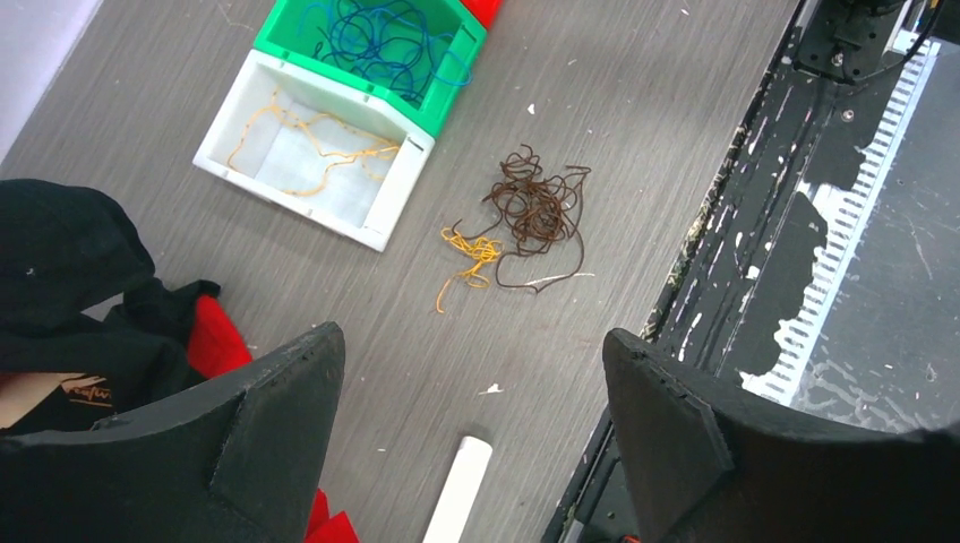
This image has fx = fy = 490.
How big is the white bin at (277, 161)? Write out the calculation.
Real size ≈ 18.6 cm
Edge pixels: (225, 102), (410, 191)
Size in the image = sqrt((410 - 225)^2 + (191 - 102)^2) = 205 px
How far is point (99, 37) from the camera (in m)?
0.557
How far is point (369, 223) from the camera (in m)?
0.450
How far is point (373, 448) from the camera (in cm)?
46.6
